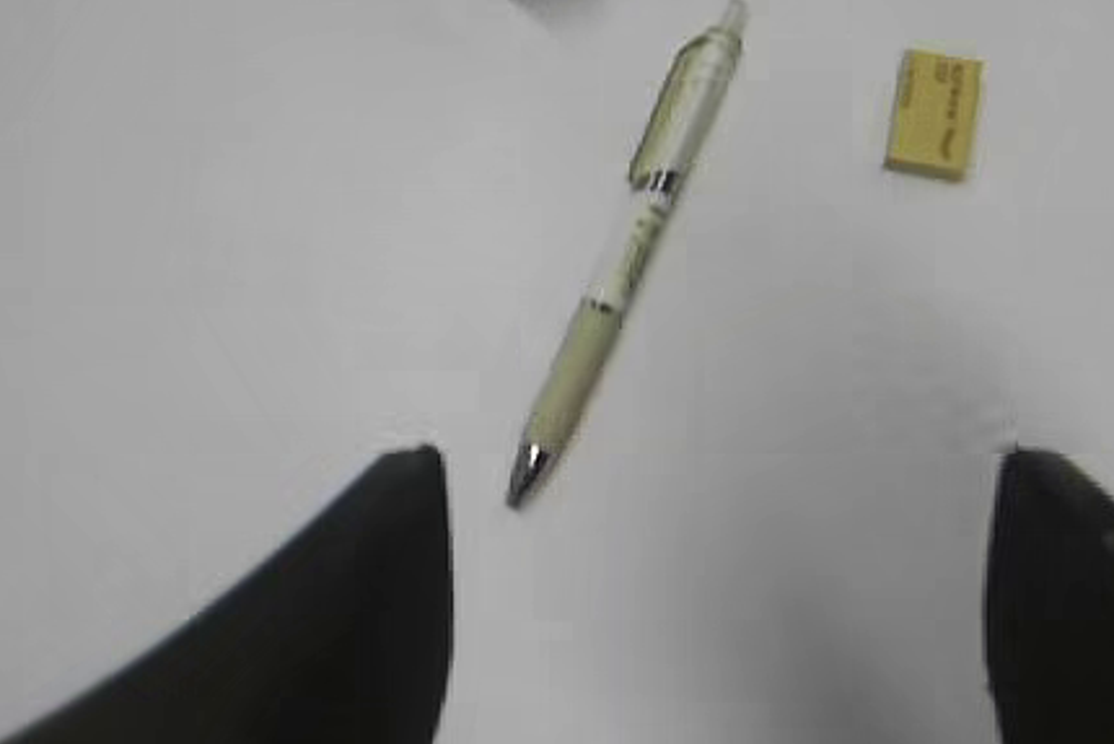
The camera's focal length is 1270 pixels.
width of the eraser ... 2.2 cm
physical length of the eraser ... 3.2 cm
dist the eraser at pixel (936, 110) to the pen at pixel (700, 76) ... 6.4 cm
